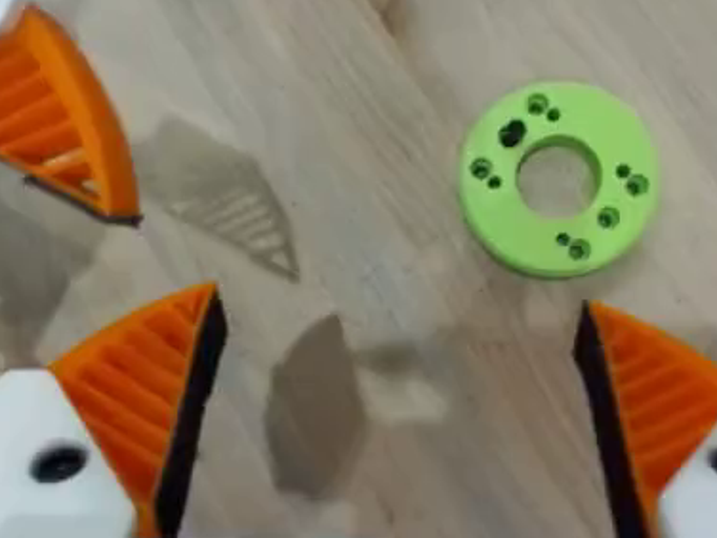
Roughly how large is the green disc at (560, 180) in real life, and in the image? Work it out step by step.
Real span ≈ 8.7 cm
Edge pixels: (460, 180), (658, 180)
Apparent span = 658 - 460 = 198 px
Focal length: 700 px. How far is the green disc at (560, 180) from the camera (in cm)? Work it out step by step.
Distance from the camera = focal length × real span / apparent span = 700 × 8.7 / 198 = 30.8 cm
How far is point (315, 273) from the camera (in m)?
0.34
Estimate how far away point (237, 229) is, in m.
0.35
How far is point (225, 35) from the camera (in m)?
0.36
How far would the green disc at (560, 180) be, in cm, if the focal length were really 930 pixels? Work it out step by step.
Distance from the camera = focal length × real span / apparent span = 930 × 8.7 / 198 = 40.9 cm
